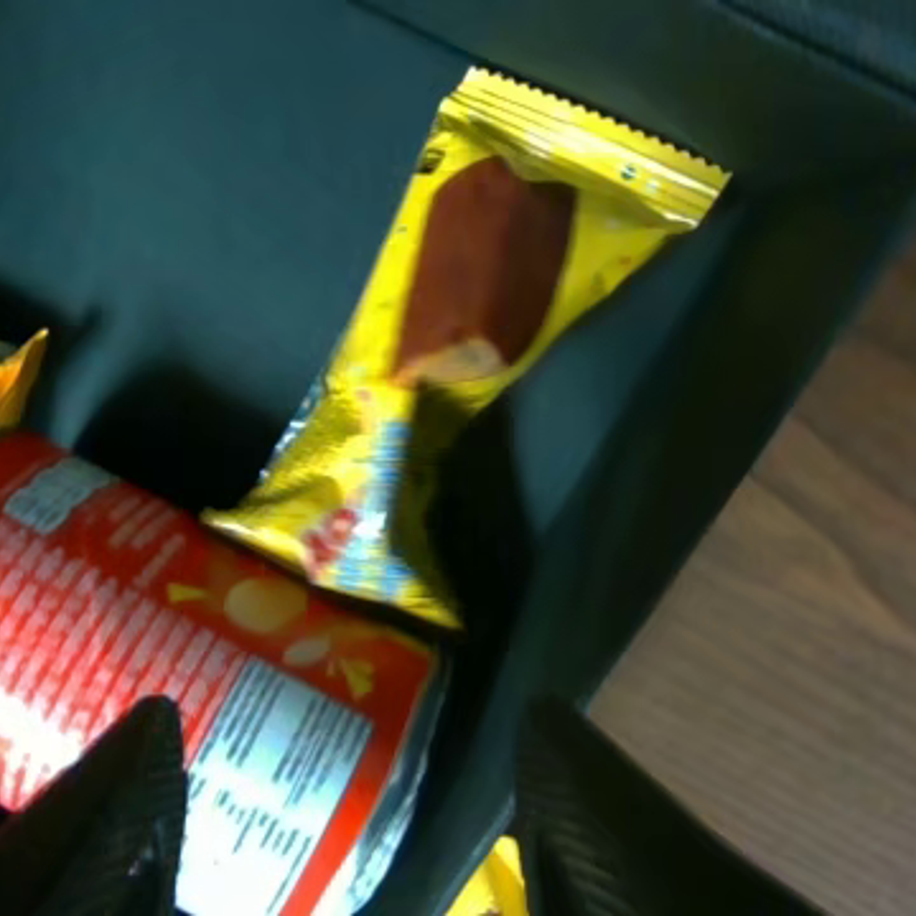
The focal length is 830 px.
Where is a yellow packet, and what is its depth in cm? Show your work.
Location: (545, 199)
Edge pixels: (331, 587), (599, 115)
Apparent size = sqrt((599 - 331)^2 + (587 - 115)^2) = 543 px
True size: about 9.7 cm
Depth = focal length * true size / apparent size = 830 * 9.7 / 543 = 14.8 cm
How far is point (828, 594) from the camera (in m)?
0.179
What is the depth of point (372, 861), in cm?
13.4
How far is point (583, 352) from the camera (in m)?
0.172
